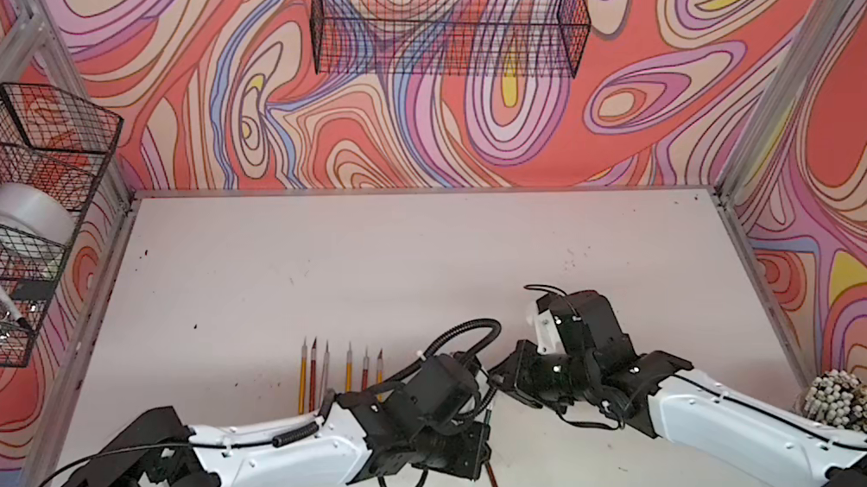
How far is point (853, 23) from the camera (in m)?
0.94
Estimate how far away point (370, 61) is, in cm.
106.1
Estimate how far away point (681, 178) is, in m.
1.26
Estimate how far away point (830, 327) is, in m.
0.98
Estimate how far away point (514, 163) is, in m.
1.23
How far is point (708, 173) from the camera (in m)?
1.26
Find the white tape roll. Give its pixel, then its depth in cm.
(23, 215), 75.7 cm
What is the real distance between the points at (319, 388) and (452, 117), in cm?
53.5
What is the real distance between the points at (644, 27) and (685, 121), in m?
0.23
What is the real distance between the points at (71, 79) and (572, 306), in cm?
87.4
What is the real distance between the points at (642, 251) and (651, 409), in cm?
58.3
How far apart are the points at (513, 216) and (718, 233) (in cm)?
37.5
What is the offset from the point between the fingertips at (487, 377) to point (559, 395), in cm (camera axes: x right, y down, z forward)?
6.8, -0.2, -11.9
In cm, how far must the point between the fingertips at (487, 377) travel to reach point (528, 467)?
14.8
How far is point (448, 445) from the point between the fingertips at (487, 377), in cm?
16.7
